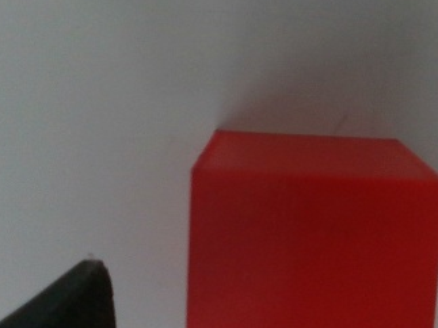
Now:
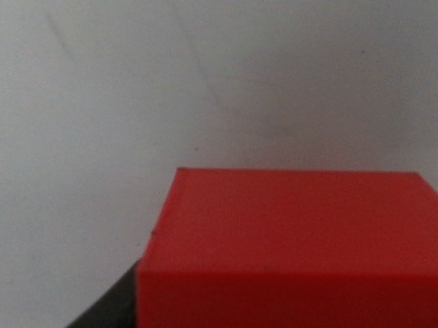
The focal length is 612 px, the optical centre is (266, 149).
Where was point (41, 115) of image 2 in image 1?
out of view
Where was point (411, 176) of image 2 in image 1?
moved
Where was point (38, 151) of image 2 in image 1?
out of view
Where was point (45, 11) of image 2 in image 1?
out of view
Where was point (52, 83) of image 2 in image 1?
out of view
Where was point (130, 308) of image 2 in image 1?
on the gripper
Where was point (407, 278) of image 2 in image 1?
on the gripper
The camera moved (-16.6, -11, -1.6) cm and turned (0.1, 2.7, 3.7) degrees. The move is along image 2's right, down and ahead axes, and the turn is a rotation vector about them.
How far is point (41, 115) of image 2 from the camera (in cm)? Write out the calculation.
Same point in image 1: out of view, so can't triangulate
Depth by eye ≈ 14.2 cm
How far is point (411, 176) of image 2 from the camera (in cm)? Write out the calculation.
Same point in image 1: it moved, so can't triangulate
Depth by eye ≈ 14.0 cm
